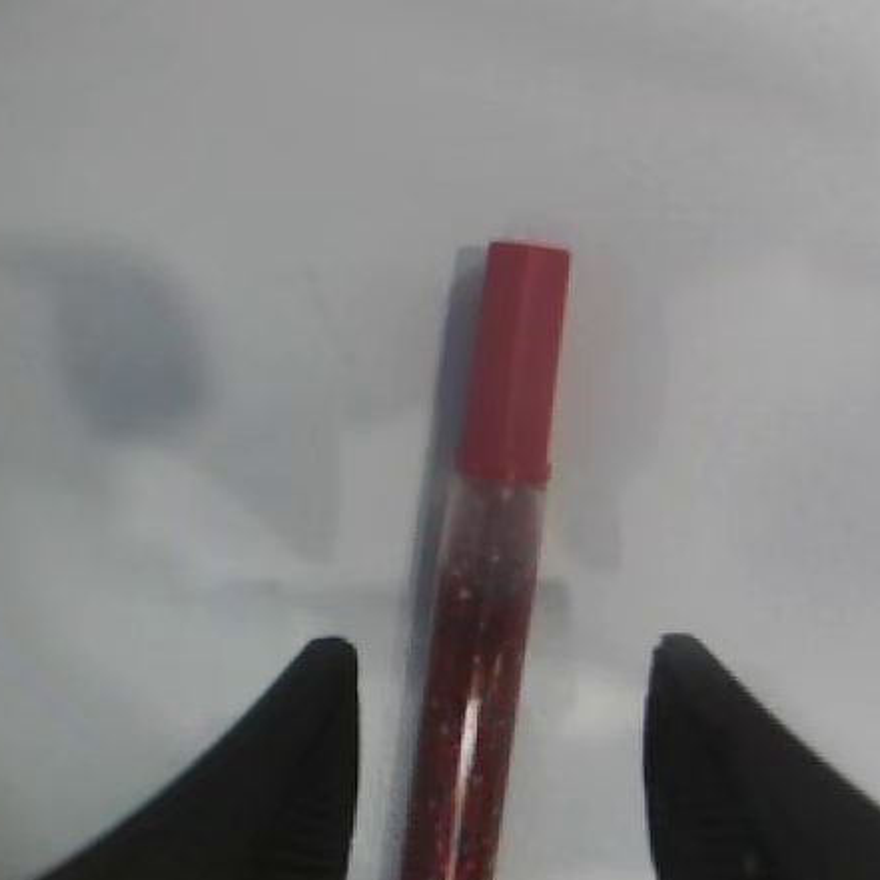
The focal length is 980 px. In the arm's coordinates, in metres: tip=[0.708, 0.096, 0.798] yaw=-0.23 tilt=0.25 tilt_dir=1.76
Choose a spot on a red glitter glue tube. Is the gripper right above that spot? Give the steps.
Red glitter glue tube: pixel (487, 601)
Going straight down, the gripper lands at: (514, 648)
Error right in the image ≈ -0.005 m
Error up in the image ≈ 0.006 m
Image right, in the arm's axes = (cos(yaw), sin(yaw)) = (cos(-0.23), sin(-0.23)) = (0.974, -0.228)
Image up, in the arm's axes = (-sin(yaw), cos(yaw)) = (0.228, 0.974)
Move = error right · image right + error up · image up = -0.005 · (0.974, -0.228) + 0.006 · (0.228, 0.974) = (-0.004, 0.007) m
New position = tip + move = (0.708, 0.096) + (-0.004, 0.007) = (0.704, 0.103) m
Distance to move = √((-0.004)² + 0.007²) = 0.008 m
Lined up (within 0.02 m)? 0.008 < 0.02, so yes
